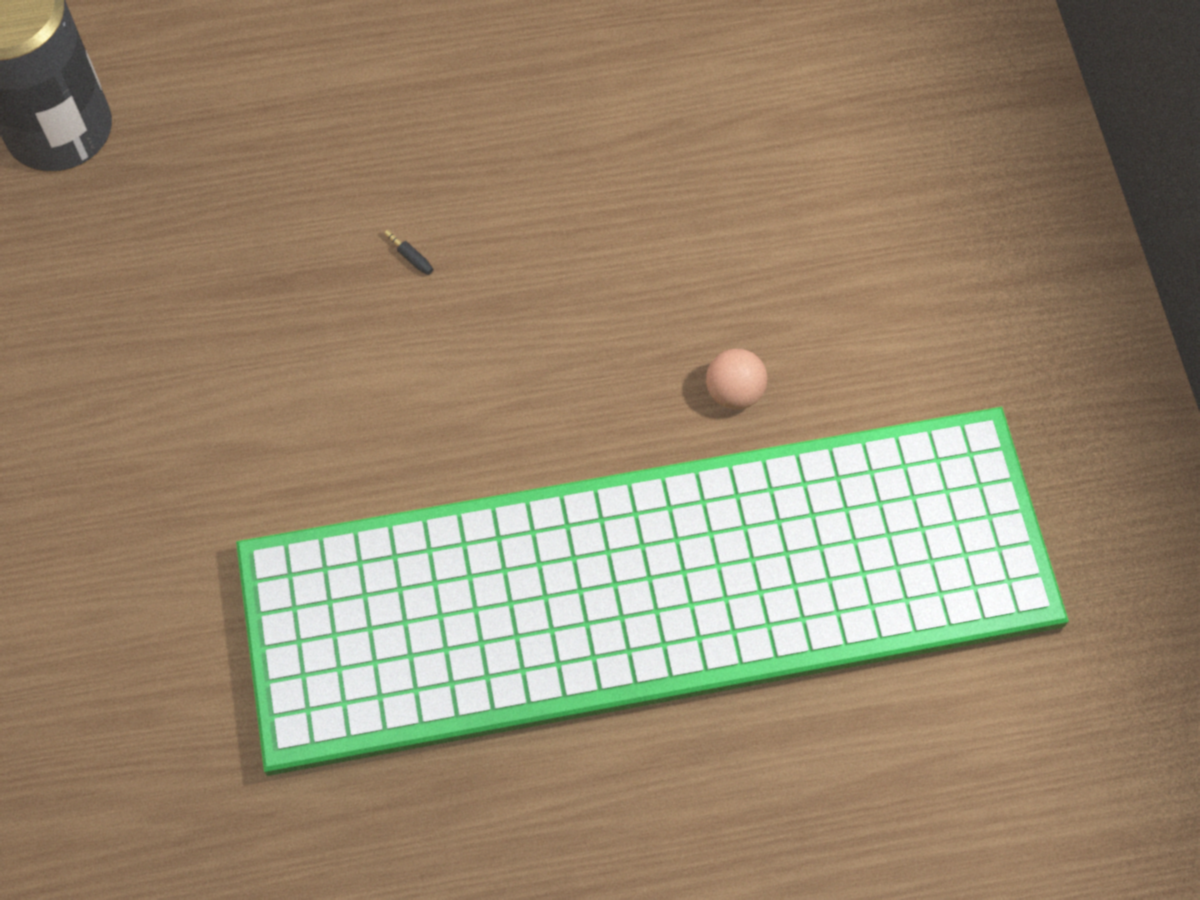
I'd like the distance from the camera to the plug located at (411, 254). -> 108.0cm
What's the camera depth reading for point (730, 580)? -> 99.0cm
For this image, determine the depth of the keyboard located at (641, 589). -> 98.7cm
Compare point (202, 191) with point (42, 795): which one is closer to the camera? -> Point (42, 795)
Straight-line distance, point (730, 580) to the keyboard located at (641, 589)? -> 4.8cm
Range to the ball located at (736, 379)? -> 102.1cm
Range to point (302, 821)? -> 95.3cm
